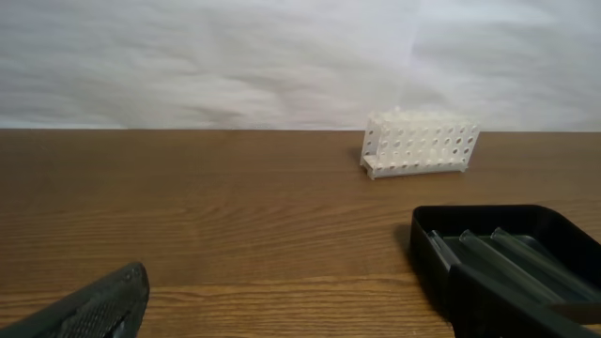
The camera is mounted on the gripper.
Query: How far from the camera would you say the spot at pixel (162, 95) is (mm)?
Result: roughly 576 mm
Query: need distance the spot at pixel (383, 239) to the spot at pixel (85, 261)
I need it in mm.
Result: roughly 327 mm
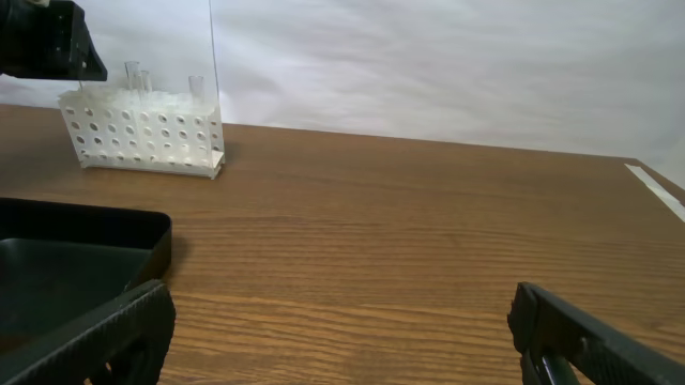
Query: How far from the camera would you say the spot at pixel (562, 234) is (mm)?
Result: roughly 424 mm
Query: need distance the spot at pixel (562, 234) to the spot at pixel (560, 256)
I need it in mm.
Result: roughly 48 mm
